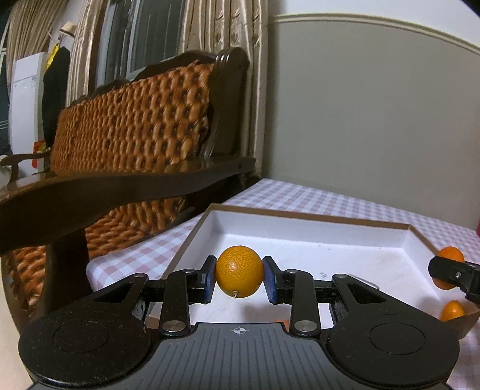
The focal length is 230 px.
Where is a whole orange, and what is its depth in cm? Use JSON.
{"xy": [239, 268], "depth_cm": 12.6}
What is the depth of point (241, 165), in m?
0.559
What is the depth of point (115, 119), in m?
0.737
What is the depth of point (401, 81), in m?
0.408
